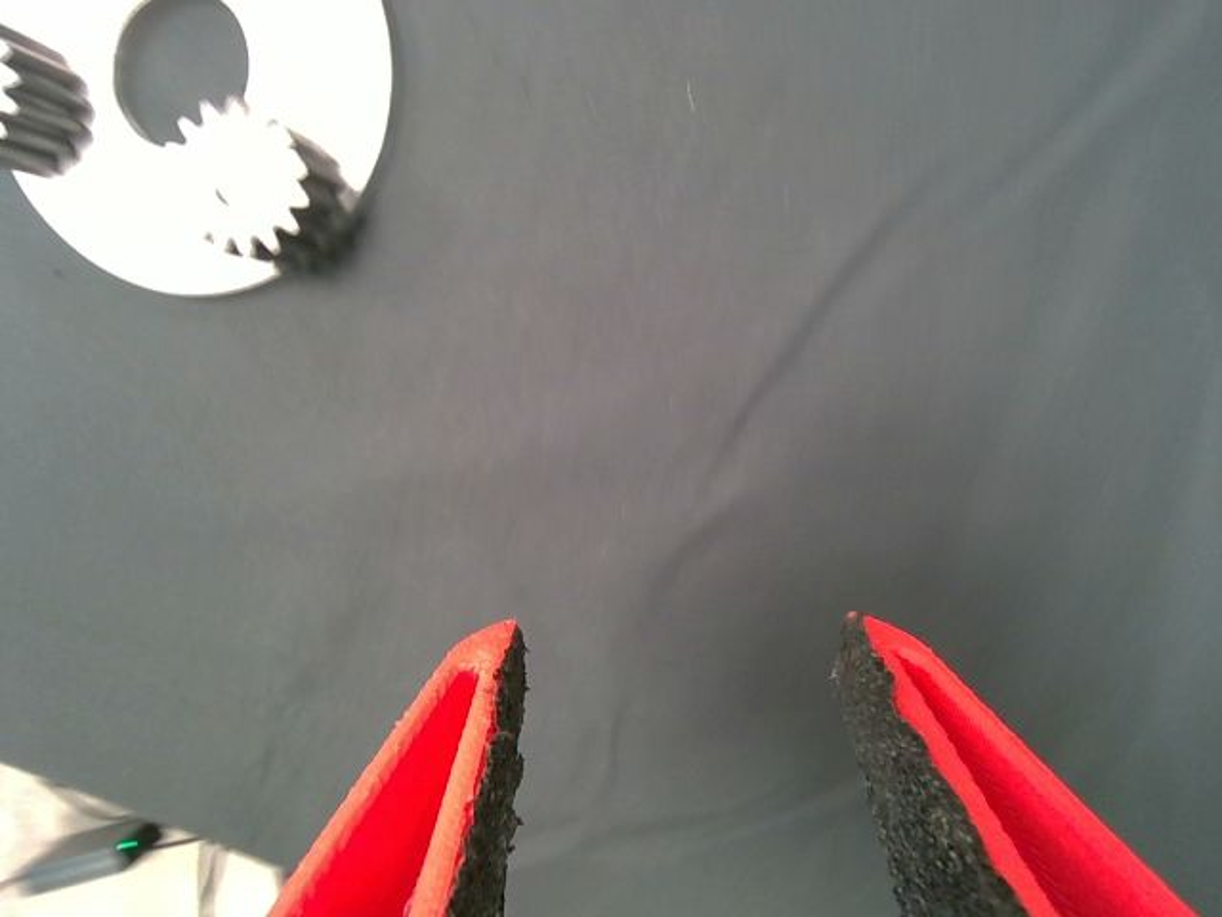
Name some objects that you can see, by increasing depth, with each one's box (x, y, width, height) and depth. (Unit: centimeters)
- white gear: [168, 97, 189, 170]; 21.7 cm
- white ring plate: [0, 0, 393, 296]; 23.1 cm

